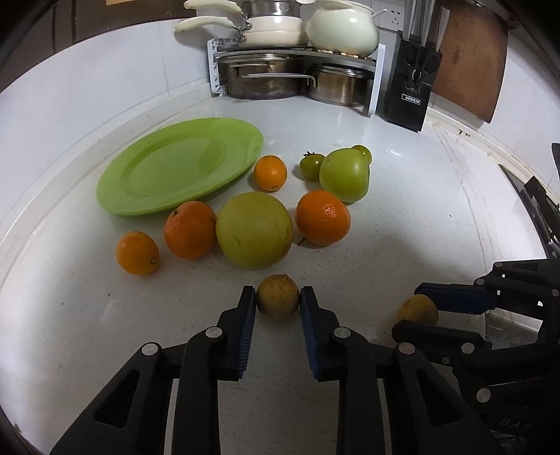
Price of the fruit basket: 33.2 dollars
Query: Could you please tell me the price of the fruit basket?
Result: 33.2 dollars
Query: Compared with the small orange at column 137, row 253, is the counter at column 403, row 217 closer to the camera? (yes/no)
Result: no
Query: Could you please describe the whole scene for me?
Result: Several round fruits in orange, yellow and green sit on a pale countertop beside a green plate. Metal and cream-coloured pots are stacked on and under a small rack at the back, near a black knife block. Black robotic grippers reach in from the bottom and the right side.
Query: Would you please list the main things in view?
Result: Fruits, green plate, pots, rack, knife block, black grippers
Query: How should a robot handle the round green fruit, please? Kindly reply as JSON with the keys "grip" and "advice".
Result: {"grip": "gentle, around the sides", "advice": "Close the fingers slowly to avoid bruising it, and steady it so it does not roll away."}
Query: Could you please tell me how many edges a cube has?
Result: A cube has 12 edges.
Query: Kindly provide the distance between the counter at column 403, row 217 and the big yellow-green fruit at column 254, row 229.
Result: about 15.1 centimeters
